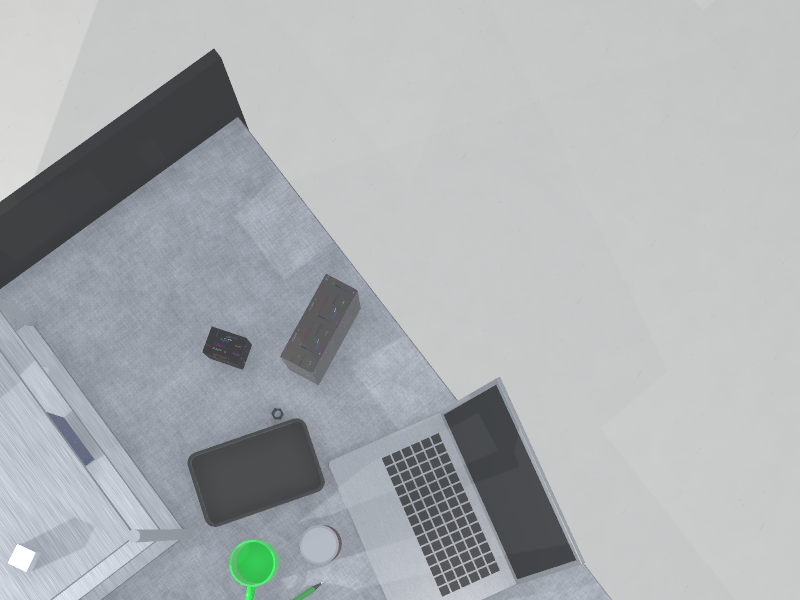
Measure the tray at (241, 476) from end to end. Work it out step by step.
True size ≈ 22.3 cm
Edges: (196, 492), (315, 452)
Apparent size = √((315 − 196)² + (492 − 452)²) = 126 px
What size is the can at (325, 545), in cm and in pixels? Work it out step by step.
True size ≈ 6.9 cm
Edges: (300, 545), (341, 545)
Apparent size = 341 − 300 = 41 px
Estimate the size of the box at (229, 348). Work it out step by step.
True size ≈ 7.8 cm
Edges: (206, 340), (247, 355)
Apparent size = √((247 − 206)² + (355 − 340)²) = 44 px
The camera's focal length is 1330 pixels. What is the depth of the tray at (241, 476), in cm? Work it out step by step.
Depth = focal length × true size / apparent size = 1330 × 22.3 / 126 = 235.4 cm
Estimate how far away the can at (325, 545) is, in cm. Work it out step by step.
Depth = focal length × true size / apparent size = 1330 × 6.9 / 41 = 223.8 cm
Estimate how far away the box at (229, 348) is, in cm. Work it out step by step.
Depth = focal length × true size / apparent size = 1330 × 7.8 / 44 = 235.8 cm
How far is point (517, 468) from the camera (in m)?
2.231
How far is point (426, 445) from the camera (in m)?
2.368
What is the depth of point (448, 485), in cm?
235.6
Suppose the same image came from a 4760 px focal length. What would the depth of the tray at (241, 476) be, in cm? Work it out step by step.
Depth = focal length × true size / apparent size = 4760 × 22.3 / 126 = 842.4 cm
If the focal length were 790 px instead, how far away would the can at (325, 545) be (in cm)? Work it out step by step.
Depth = focal length × true size / apparent size = 790 × 6.9 / 41 = 133.0 cm
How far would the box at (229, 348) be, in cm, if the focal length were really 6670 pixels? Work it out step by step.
Depth = focal length × true size / apparent size = 6670 × 7.8 / 44 = 1182.4 cm
